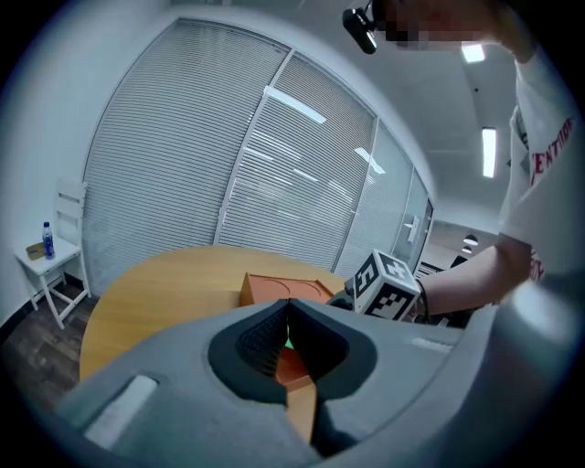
which of the spot at pixel (407, 168) and the spot at pixel (207, 138) does the camera see from farther away
spot at pixel (407, 168)
Distance from the spot at pixel (207, 138) to the spot at pixel (417, 180)? (in centimeters)
296.2
does the spot at pixel (417, 180) sit closer to the lens than the spot at pixel (262, 114) does
Write 1 for yes and 0 for no.
0
please estimate depth for the spot at pixel (353, 110)
(in centimeters)
102.9
distance camera the spot at pixel (346, 278)
(in centimeters)
149.0
Depth to the spot at pixel (383, 273), please. (in centimeters)
13.5
How far does the spot at pixel (353, 110) sit from the spot at pixel (383, 273)? (in centimeters)
162.4
